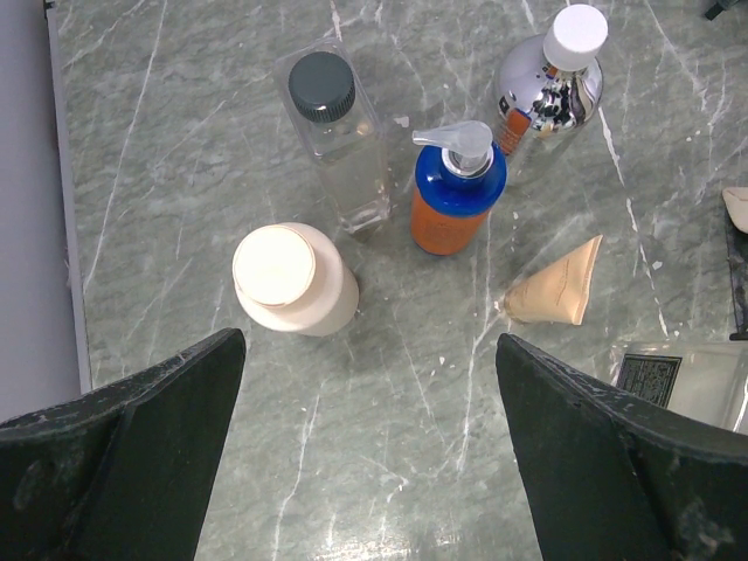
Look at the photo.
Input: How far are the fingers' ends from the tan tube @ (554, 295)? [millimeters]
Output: 178 millimetres
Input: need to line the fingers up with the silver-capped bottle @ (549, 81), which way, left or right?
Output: right
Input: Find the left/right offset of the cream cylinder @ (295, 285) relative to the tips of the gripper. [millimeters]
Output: left 45 millimetres
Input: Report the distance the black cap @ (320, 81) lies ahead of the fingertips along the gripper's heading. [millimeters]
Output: 155 millimetres
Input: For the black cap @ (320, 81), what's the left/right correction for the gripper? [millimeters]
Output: left 31 millimetres
